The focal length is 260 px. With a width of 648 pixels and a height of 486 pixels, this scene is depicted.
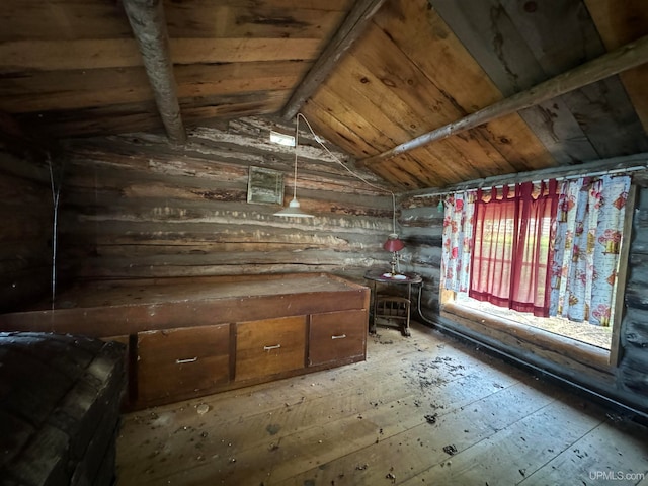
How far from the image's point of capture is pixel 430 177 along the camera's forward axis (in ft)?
11.0

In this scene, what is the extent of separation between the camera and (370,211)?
3863 mm

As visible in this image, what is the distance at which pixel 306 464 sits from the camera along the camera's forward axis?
1.52 metres

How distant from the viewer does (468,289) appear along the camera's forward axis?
3.12 meters

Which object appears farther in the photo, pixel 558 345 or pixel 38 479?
pixel 558 345

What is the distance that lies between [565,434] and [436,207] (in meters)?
2.52

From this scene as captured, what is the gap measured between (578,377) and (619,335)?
517 millimetres

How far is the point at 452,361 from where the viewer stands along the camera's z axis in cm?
277

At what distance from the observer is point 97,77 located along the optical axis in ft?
5.09

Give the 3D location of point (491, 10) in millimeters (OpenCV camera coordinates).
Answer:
(934, -1295, 1470)

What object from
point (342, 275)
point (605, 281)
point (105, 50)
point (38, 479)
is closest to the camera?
point (38, 479)

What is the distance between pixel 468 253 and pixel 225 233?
9.26ft

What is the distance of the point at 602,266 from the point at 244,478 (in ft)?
9.58

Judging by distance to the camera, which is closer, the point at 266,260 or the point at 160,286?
the point at 160,286

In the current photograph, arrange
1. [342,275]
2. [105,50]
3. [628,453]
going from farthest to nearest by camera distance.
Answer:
[342,275] > [628,453] > [105,50]

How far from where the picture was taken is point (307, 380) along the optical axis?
2.39 m

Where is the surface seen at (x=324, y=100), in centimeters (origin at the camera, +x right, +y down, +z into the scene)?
(1, -149, 276)

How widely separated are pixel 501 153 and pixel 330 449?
2.78 m

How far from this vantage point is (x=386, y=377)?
96.5 inches

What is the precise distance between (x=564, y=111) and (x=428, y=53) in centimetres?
104

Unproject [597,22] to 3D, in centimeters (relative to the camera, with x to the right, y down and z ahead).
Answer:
(140, -113, 135)

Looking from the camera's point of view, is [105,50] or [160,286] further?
[160,286]

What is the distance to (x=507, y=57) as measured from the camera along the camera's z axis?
1.66 metres
